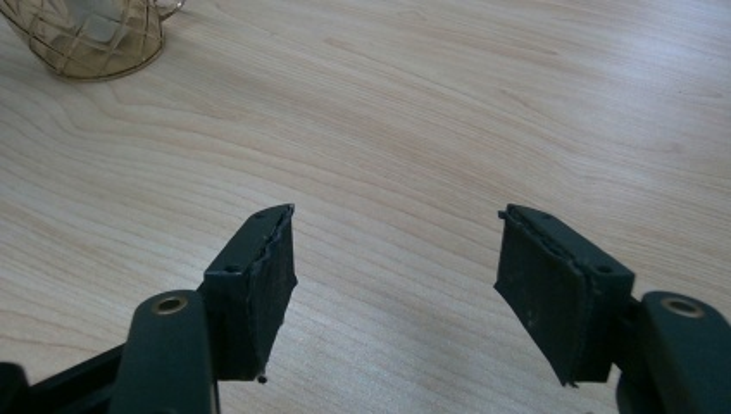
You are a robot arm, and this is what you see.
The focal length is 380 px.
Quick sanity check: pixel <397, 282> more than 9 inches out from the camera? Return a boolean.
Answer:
false
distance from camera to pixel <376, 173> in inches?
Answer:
7.1
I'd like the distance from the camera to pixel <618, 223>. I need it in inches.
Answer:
6.7
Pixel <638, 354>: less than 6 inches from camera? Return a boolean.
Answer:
true
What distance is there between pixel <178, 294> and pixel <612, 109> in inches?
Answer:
9.5
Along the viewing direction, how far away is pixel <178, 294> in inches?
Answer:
2.8
